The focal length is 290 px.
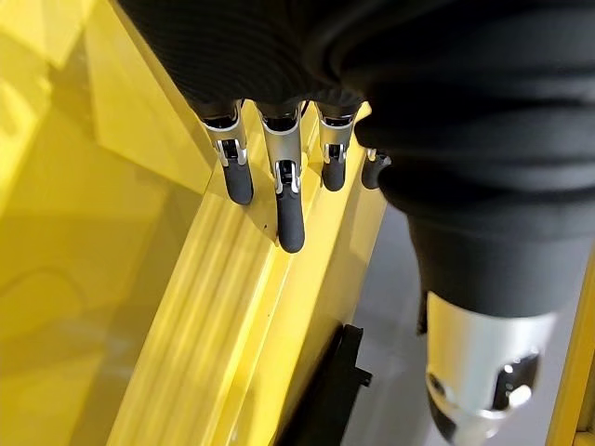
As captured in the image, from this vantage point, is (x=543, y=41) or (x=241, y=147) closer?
(x=543, y=41)

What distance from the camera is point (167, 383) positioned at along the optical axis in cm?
14.8

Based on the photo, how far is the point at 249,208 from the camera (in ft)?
0.499

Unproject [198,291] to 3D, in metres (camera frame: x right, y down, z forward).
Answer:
(-0.055, 0.027, 0.151)

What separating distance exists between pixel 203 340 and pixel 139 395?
1.75 inches

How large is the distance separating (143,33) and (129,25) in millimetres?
227

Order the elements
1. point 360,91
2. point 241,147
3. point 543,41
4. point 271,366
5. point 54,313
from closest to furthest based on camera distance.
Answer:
point 543,41 → point 360,91 → point 241,147 → point 271,366 → point 54,313

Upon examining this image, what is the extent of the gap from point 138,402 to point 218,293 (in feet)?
0.228

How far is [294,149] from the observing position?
0.129 metres

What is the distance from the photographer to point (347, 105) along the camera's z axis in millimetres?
118

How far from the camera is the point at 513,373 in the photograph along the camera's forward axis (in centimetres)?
6.6

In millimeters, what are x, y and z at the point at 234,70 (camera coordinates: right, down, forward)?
(-18, -45, 77)

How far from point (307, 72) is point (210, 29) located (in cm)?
2.3

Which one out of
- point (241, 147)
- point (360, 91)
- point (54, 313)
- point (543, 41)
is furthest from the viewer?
point (54, 313)

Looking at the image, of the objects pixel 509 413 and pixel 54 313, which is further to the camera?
pixel 54 313

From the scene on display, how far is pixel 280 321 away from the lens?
0.171 metres

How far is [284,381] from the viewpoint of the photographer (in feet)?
0.667

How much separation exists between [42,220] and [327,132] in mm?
223

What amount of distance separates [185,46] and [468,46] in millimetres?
65

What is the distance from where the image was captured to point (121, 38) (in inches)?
9.16

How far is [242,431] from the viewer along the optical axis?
0.513 ft

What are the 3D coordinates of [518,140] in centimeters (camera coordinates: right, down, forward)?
(3.2, -1.5, 4.4)

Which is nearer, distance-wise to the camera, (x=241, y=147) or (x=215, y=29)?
(x=215, y=29)
